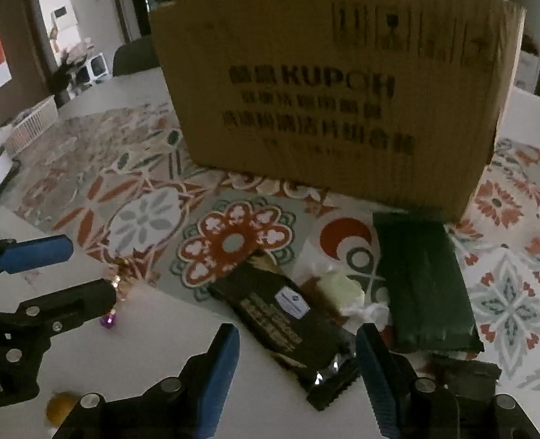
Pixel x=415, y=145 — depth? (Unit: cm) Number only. 14.5
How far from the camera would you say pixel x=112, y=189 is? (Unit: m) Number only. 0.270
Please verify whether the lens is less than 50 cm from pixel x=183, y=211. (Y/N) Y
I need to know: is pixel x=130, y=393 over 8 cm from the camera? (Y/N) Y
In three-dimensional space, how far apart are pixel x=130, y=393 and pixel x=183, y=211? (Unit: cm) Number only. 14.0
